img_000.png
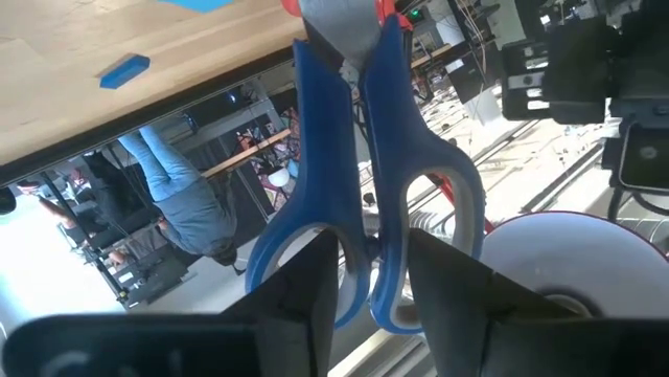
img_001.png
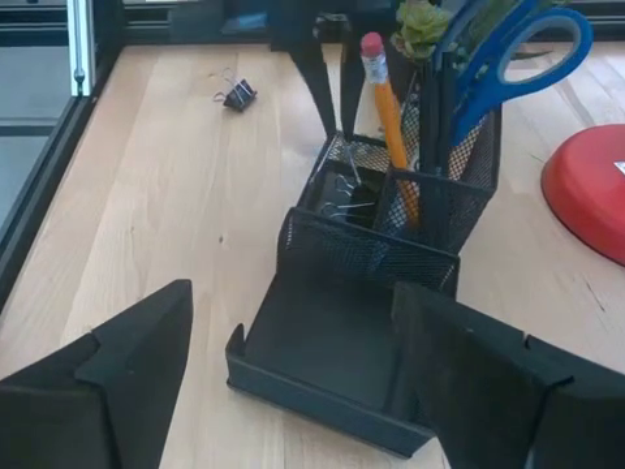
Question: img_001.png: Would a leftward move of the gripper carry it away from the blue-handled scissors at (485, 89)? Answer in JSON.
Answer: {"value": true}

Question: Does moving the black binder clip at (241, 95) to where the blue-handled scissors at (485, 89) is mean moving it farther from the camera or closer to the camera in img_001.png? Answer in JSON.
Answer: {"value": "closer"}

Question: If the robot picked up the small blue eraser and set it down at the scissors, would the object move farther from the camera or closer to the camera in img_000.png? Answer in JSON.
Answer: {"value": "closer"}

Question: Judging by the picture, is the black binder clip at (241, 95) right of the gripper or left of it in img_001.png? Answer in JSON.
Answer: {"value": "left"}

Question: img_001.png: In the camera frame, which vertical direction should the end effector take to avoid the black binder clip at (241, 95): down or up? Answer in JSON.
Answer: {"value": "down"}

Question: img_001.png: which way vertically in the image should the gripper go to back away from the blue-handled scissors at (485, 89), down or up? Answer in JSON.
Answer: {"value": "down"}

